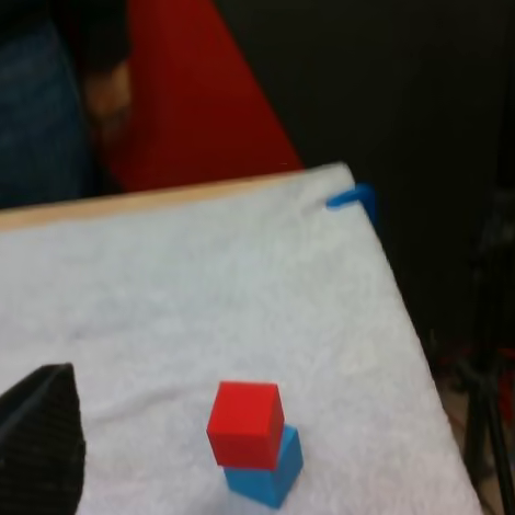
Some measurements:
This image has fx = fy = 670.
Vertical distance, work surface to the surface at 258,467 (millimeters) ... 42
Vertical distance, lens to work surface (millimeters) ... 409
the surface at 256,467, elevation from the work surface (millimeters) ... 41
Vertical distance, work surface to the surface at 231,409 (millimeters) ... 74
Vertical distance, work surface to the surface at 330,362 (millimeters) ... 0
